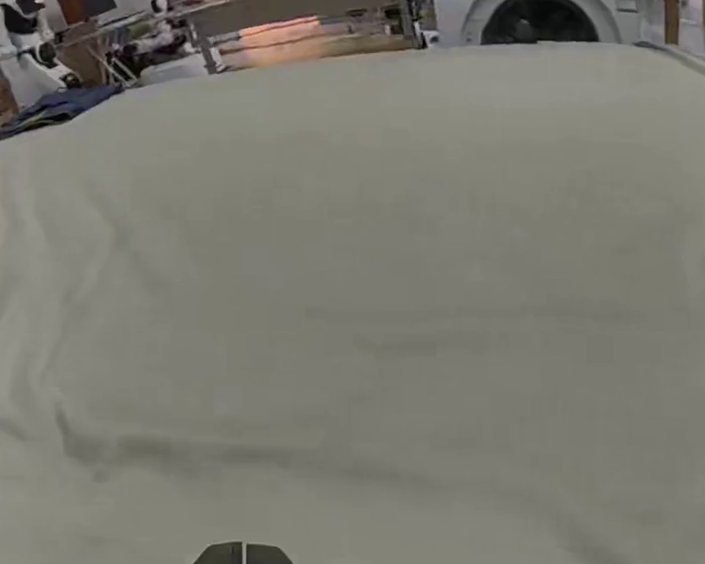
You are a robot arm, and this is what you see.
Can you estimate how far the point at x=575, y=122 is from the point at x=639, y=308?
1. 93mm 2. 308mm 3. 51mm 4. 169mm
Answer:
2. 308mm
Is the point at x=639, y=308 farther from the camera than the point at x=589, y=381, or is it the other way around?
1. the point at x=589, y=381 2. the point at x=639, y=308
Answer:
2. the point at x=639, y=308
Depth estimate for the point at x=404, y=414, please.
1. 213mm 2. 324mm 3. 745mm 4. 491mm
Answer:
1. 213mm
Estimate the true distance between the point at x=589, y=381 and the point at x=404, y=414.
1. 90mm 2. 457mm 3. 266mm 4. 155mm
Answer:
1. 90mm
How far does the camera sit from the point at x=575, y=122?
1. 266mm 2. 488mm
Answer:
2. 488mm
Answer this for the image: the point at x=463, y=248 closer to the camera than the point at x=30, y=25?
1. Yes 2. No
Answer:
1. Yes
